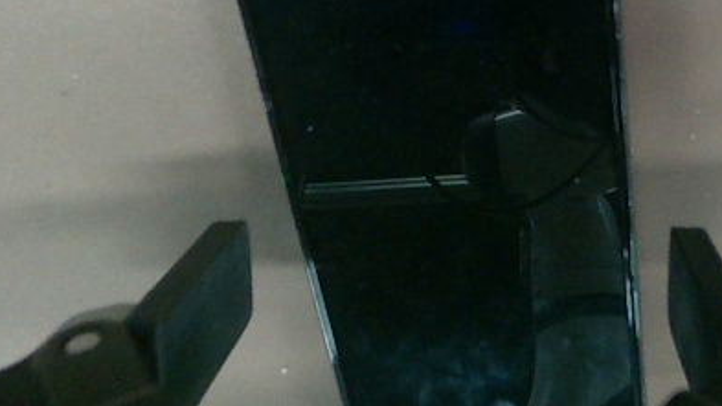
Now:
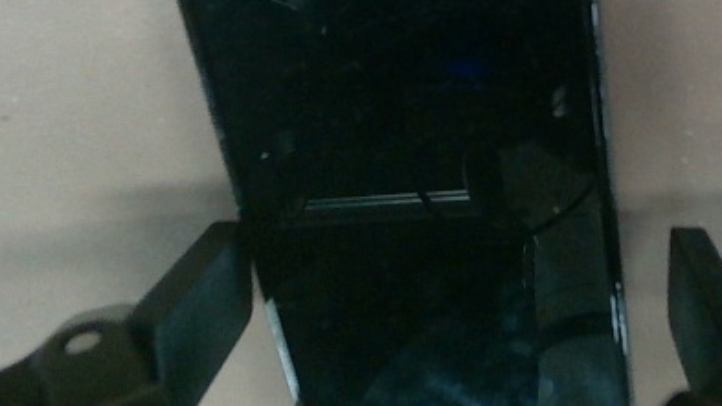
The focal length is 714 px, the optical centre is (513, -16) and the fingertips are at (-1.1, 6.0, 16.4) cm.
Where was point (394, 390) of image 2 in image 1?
[422, 348]
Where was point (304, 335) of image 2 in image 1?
[341, 295]
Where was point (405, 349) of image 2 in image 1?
[433, 311]
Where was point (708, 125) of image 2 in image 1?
[711, 101]
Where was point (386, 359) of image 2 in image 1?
[416, 318]
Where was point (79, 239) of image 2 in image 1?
[130, 207]
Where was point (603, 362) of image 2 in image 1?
[610, 342]
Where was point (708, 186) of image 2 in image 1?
[709, 158]
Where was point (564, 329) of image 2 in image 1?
[565, 310]
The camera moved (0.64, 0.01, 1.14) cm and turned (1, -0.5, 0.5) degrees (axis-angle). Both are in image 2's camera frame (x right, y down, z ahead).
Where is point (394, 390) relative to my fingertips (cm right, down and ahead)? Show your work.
Match in image 1: (422, 348)
Lens distortion: small
Corrected for the turn = (422, 348) rotated by (-1, 0.5, -0.5) degrees = (431, 364)
Parallax in x = 431 - 394 = 37 px
Pixels from centre = 431 - 513 = -82 px
Depth = (focal length * move right - pixels from centre * move ahead) / parallax = (714 * 0.64 - (-82) * 1.14) / 37 = (456.96 - (-93.48)) / 37 = 550.44 / 37 = 14.9 cm
Right of the camera = (x - centre x) * depth / focal length = (394 - 513) * 14.9 / 714 = -2.5 cm
Down from the camera = (y - centre y) * depth / focal length = (390 - (-16)) * 14.9 / 714 = 8.5 cm
Offset = (right, down, depth) - fingertips = (-2.5, 8.5, 14.9) - (-1.1, 6.0, 16.4) = (-1.4, 2.5, -1.5) cm
Between the fingers? no
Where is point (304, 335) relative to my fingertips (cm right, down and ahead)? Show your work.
Match in image 1: (341, 295)
Lens distortion: small
Corrected for the turn = (341, 295) rotated by (-1, 0.5, -0.5) degrees = (349, 311)
Parallax in x = 349 - 304 = 45 px
Pixels from centre = 349 - 513 = -164 px
Depth = (focal length * move right - pixels from centre * move ahead) / parallax = (714 * 0.64 - (-164) * 1.14) / 45 = (456.96 - (-186.96)) / 45 = 643.92 / 45 = 14.3 cm
Right of the camera = (x - centre x) * depth / focal length = (304 - 513) * 14.3 / 714 = -4.2 cm
Down from the camera = (y - centre y) * depth / focal length = (335 - (-16)) * 14.3 / 714 = 7.0 cm
Offset = (right, down, depth) - fingertips = (-4.2, 7.0, 14.3) - (-1.1, 6.0, 16.4) = (-3.1, 1.0, -2.1) cm
Between the fingers? maybe
